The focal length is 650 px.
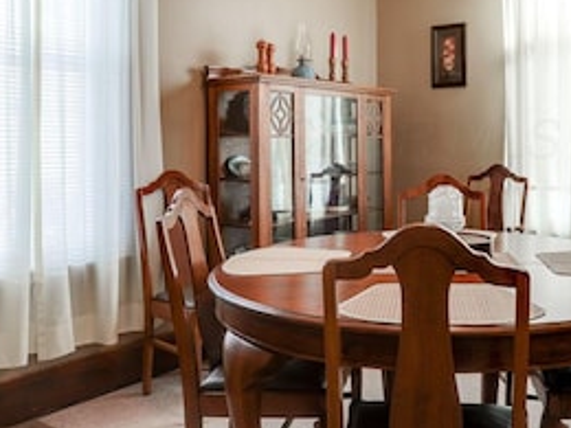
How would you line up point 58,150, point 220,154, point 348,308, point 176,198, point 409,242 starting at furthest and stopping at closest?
point 220,154, point 58,150, point 176,198, point 348,308, point 409,242

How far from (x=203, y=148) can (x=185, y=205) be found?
5.11 ft

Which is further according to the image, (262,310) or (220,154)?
(220,154)

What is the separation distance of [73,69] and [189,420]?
169cm

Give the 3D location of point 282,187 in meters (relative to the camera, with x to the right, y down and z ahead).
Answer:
(0.00, -0.15, 3.53)

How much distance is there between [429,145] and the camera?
4.38 m

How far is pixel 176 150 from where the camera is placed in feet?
11.6

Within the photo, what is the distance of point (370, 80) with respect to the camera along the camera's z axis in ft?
15.1

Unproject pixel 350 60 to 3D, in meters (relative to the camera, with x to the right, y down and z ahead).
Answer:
(0.46, -1.07, 4.43)

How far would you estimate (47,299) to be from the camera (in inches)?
119

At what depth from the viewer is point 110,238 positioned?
10.4 feet

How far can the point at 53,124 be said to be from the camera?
9.76 ft

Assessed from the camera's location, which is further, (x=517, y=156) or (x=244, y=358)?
(x=517, y=156)

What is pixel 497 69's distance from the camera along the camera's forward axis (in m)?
3.97

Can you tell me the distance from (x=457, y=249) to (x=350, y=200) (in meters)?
2.73

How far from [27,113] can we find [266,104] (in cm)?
107

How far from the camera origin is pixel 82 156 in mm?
3071

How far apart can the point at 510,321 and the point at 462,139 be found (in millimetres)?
2962

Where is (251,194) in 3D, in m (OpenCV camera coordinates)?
(-0.15, -0.11, 3.42)

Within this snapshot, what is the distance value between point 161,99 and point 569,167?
7.55ft

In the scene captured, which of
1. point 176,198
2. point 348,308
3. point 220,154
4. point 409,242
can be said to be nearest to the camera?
point 409,242

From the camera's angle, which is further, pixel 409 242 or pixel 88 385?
pixel 88 385

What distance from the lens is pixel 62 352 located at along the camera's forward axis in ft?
9.99
